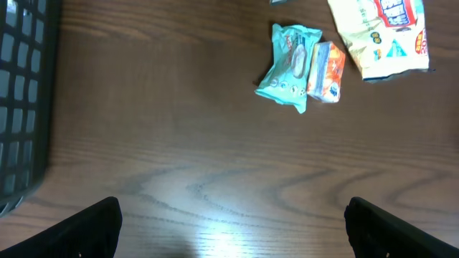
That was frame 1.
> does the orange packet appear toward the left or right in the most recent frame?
right
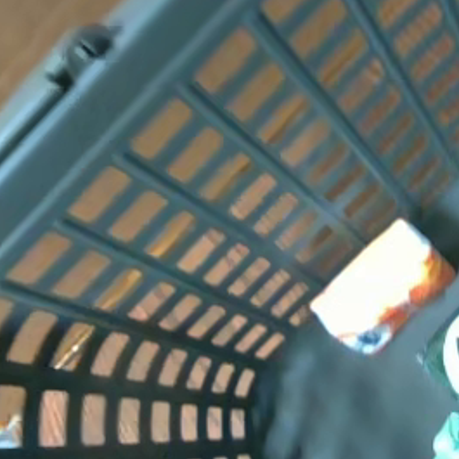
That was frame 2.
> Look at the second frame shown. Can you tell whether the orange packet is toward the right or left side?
right
